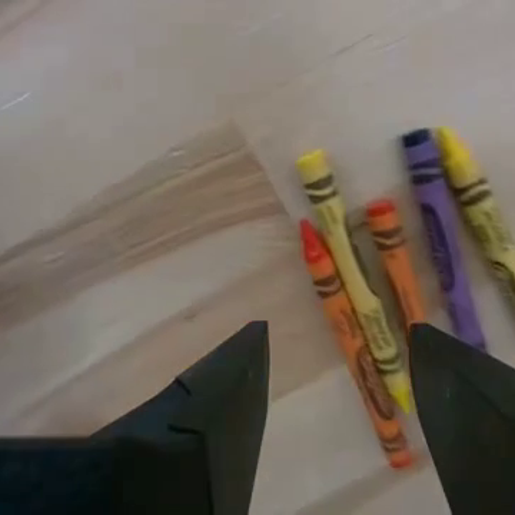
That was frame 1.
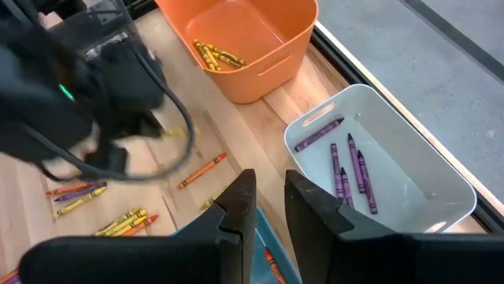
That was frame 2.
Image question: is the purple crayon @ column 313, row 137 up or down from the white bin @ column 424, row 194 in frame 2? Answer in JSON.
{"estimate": "up"}

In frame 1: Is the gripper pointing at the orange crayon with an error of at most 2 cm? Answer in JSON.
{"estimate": true}

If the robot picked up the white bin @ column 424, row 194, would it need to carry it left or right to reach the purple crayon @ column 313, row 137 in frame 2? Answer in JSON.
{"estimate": "left"}

